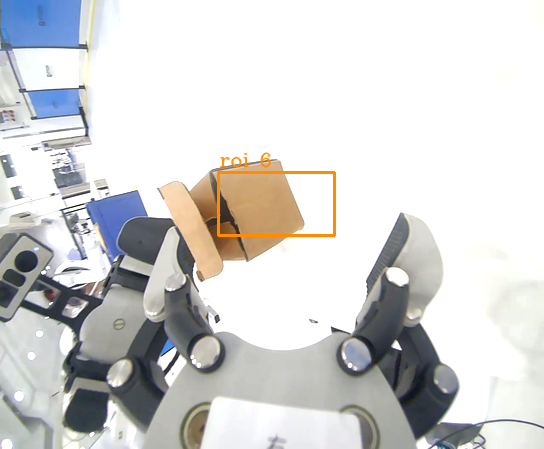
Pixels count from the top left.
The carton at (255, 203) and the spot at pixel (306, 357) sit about 13.3 centimeters from each other.
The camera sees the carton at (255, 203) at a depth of 17.6 centimeters.
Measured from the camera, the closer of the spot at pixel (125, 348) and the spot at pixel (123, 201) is the spot at pixel (125, 348).
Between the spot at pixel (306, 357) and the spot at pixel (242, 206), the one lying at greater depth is the spot at pixel (242, 206).
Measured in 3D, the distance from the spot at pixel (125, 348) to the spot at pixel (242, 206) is 15.0 centimeters.
